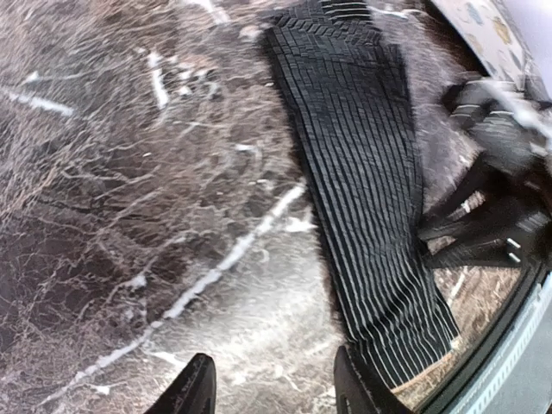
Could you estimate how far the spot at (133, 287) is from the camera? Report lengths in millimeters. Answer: 142
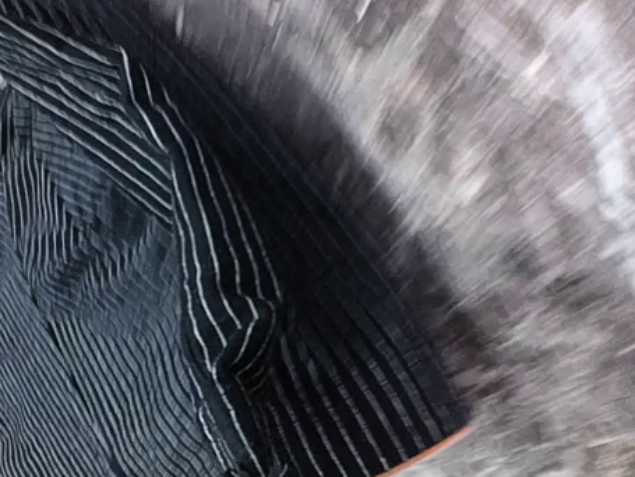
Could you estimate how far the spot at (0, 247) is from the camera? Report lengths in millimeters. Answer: 217
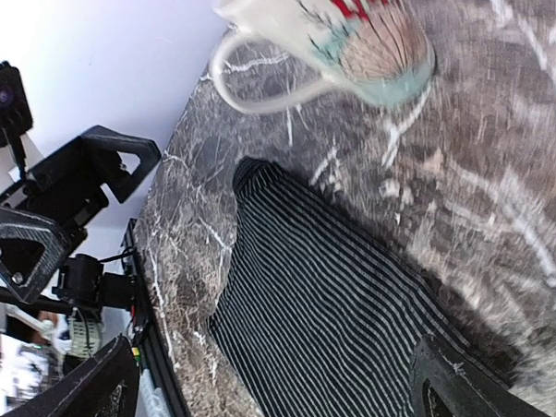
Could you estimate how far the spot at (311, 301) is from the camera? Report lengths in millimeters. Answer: 221
